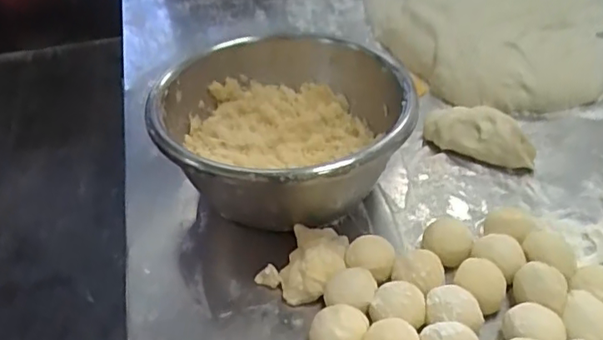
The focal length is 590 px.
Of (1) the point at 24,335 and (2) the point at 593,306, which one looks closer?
(2) the point at 593,306

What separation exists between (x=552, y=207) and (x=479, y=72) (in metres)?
0.192

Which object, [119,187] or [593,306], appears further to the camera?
[119,187]

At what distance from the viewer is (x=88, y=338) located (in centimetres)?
166.6

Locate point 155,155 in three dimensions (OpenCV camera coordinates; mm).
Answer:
(-163, -16, 655)

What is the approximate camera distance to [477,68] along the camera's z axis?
665 millimetres

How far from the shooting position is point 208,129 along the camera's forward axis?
62.0 cm

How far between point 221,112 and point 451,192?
263 millimetres

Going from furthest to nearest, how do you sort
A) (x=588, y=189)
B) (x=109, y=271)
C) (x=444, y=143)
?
(x=109, y=271)
(x=444, y=143)
(x=588, y=189)

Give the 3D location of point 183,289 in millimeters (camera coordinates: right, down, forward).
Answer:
(-103, 104, 510)

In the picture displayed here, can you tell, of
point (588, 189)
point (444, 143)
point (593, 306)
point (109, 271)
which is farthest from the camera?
point (109, 271)

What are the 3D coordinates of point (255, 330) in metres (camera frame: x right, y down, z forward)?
(-0.037, 0.129, 0.471)

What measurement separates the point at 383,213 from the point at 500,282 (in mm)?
138

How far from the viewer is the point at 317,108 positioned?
0.649 meters

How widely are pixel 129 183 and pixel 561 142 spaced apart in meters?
0.469

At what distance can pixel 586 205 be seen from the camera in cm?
52.9

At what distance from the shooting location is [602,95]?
651 mm

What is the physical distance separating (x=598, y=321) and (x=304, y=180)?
236 mm

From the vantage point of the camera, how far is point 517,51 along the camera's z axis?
67.6 cm

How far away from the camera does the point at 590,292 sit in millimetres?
437

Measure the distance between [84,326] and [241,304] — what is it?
4.530ft

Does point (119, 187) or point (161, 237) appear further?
point (119, 187)

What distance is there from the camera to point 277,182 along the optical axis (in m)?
0.448
